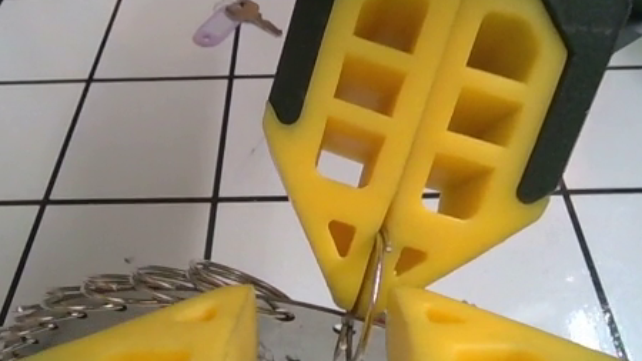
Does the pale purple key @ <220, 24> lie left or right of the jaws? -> Left
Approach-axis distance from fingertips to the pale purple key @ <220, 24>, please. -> 34.4 centimeters
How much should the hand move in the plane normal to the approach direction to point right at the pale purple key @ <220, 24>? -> 7.5 centimeters to the left; 6.3 centimeters down
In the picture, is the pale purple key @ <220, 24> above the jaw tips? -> Yes
